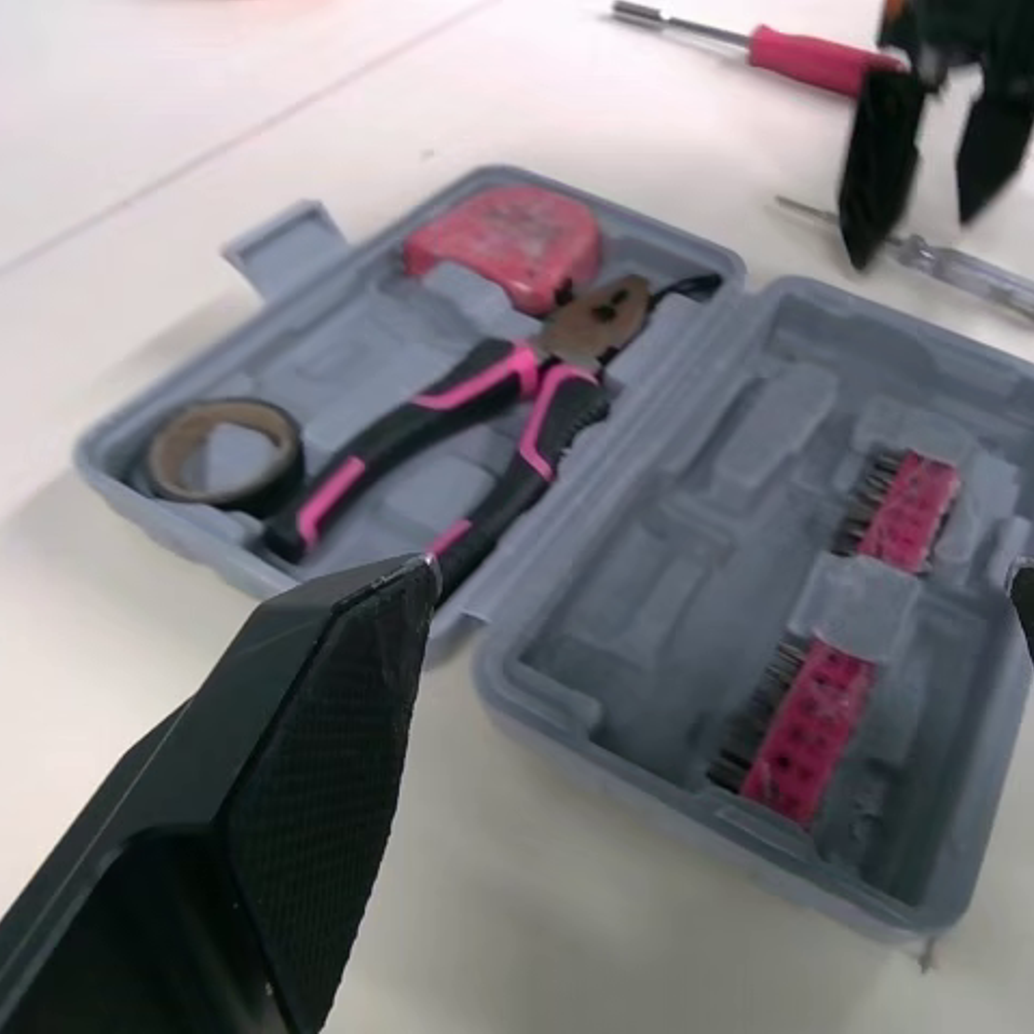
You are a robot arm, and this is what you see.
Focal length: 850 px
Prompt: If the image is turned a quarter turn counterclockwise, does the pliers at pixel <551, 370> end up lower or higher than the tape roll at pixel <182, 434>?
1. lower 2. higher
Response: 2.

Prompt: Someone told to hand over the left one of the red-handled screwdriver at pixel <836, 67> and the pliers at pixel <551, 370>, as seen in this photo, gives the red-handled screwdriver at pixel <836, 67>. Was that wrong?
1. no 2. yes
Response: 2.

Prompt: Which half of the photo could be discarded by mistake without losing the red-handled screwdriver at pixel <836, 67>, right or left?
1. left 2. right
Response: 1.

